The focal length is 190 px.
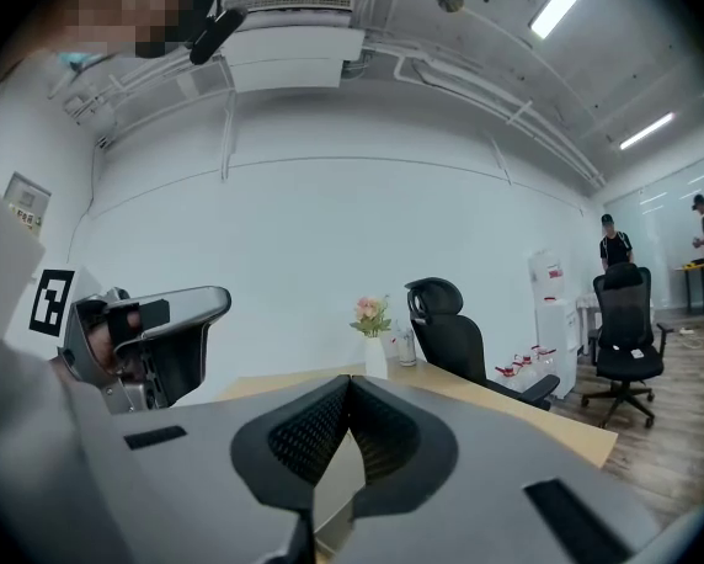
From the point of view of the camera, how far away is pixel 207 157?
1043 millimetres

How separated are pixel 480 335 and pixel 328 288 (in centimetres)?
77.7

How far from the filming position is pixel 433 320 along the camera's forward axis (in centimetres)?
69.1

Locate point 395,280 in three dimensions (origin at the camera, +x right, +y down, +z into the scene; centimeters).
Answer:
(26.5, -1.2, 110.9)

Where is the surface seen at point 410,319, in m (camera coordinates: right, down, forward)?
(0.322, 0.206, 0.983)

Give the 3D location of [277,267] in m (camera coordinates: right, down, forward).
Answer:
(-0.426, -0.082, 1.024)

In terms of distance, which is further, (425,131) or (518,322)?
(425,131)

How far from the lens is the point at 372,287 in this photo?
1.082 metres

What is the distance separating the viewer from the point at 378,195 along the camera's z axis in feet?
3.913

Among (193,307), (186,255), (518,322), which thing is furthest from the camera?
(518,322)

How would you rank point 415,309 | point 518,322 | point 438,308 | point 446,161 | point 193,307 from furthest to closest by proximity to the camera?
point 446,161, point 518,322, point 415,309, point 438,308, point 193,307

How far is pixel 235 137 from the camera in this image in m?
1.127

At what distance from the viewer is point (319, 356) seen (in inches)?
38.52

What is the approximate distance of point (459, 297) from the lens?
610mm

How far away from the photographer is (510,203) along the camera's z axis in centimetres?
141.8

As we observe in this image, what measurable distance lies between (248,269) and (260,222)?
0.297 metres

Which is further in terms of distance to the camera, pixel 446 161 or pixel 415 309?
pixel 446 161

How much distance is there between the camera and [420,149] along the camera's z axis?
4.396 feet

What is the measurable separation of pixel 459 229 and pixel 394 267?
0.638 m

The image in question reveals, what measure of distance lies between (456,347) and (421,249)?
0.730m

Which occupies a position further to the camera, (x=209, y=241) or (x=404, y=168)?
(x=404, y=168)

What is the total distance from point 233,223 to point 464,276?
1.574 metres

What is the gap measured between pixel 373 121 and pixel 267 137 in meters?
0.898
